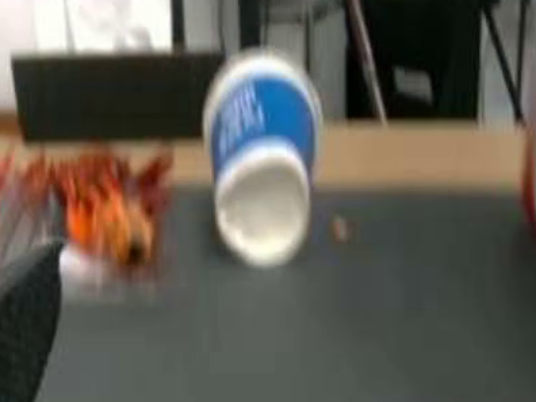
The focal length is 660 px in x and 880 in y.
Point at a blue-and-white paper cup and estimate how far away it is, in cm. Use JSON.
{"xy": [263, 115], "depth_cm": 44.6}
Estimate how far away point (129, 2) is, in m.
0.747
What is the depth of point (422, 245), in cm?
43.3
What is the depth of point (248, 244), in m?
0.418
